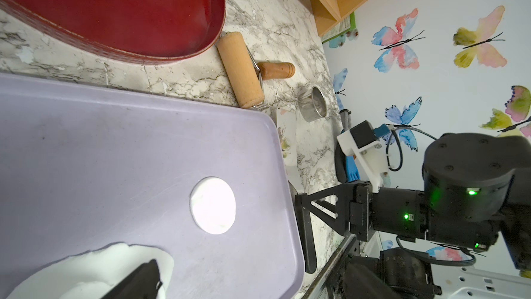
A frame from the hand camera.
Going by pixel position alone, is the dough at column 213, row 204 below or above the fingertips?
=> above
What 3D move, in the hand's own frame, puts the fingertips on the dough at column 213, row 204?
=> 1.8 in left; 2.6 in down; 5.2 in forward
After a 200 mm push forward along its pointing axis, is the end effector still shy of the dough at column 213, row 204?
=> nope
